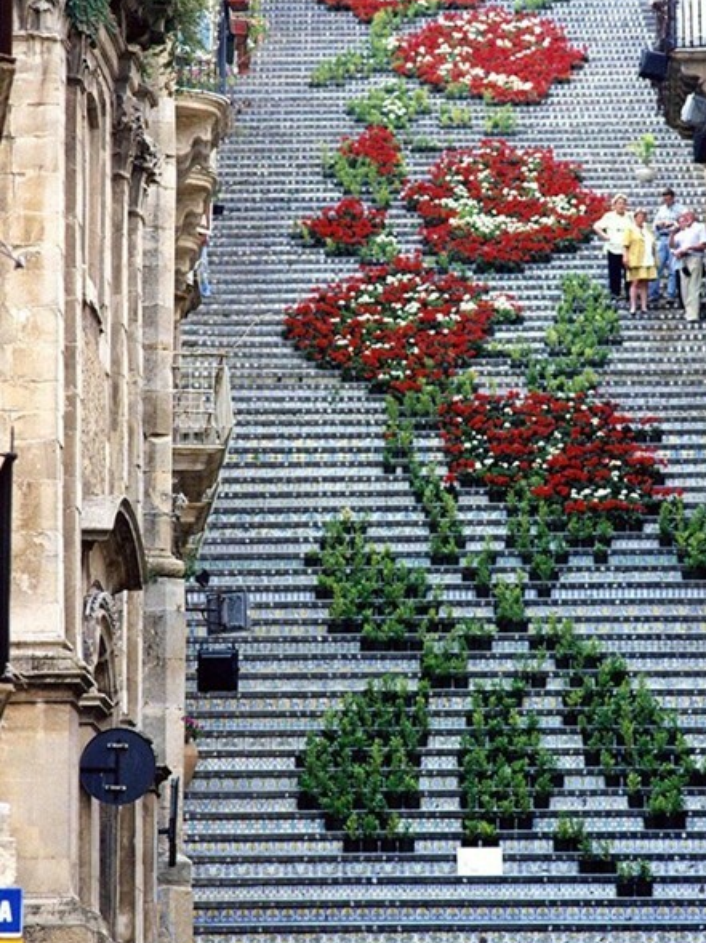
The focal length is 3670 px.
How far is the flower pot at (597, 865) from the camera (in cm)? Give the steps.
Opposite edges: (577, 863), (616, 863)
True size: about 34.0 cm
Apparent size = 616 - 577 = 39 px
Depth = focal length * true size / apparent size = 3670 * 34.0 / 39 = 3199.5 cm
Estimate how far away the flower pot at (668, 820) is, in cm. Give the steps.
Opposite edges: (643, 822), (686, 819)
True size: about 38.5 cm
Apparent size = sqrt((686 - 643)^2 + (822 - 819)^2) = 43 px
Depth = focal length * true size / apparent size = 3670 * 38.5 / 43 = 3285.9 cm
